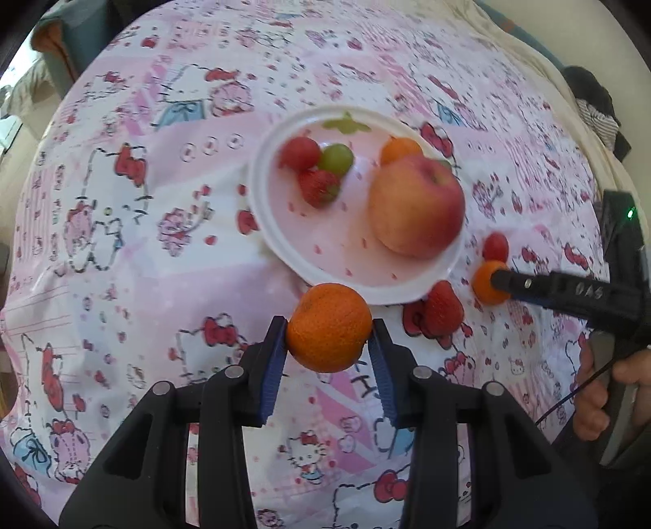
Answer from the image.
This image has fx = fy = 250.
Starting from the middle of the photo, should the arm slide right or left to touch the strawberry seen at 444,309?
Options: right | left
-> right
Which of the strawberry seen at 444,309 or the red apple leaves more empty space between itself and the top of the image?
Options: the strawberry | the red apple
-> the strawberry
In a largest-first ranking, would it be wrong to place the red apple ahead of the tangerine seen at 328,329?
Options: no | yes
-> no
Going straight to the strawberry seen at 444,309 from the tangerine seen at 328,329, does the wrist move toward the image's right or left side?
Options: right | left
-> right
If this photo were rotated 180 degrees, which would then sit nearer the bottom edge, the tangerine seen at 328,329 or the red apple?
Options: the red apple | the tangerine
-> the red apple
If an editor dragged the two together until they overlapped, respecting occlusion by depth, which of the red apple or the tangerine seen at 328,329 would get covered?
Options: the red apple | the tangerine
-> the red apple
